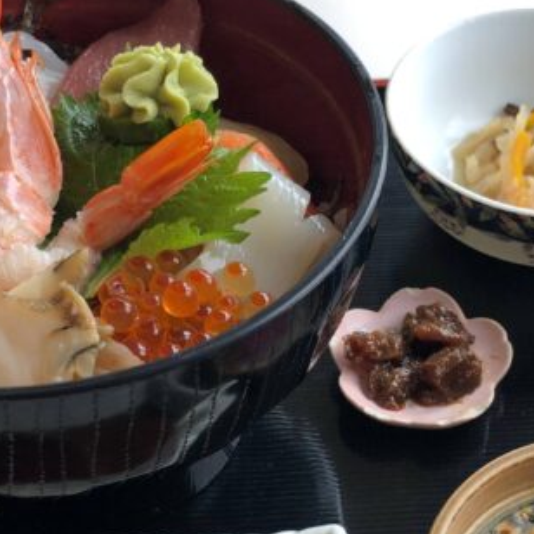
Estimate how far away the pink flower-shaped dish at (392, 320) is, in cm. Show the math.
Opposite edges: (328, 348), (513, 348)
Real size ~ 5.6 cm
Apparent size = 513 - 328 = 185 px
Focal length ~ 1180 px
Distance = focal length * real size / apparent size = 1180 * 5.6 / 185 = 35.7 cm
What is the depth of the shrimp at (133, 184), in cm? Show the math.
Opposite edges: (60, 248), (203, 122)
Real size ~ 4.7 cm
Apparent size = sqrt((203 - 60)**2 + (248 - 122)**2) = 191 px
Distance = focal length * real size / apparent size = 1180 * 4.7 / 191 = 29.0 cm
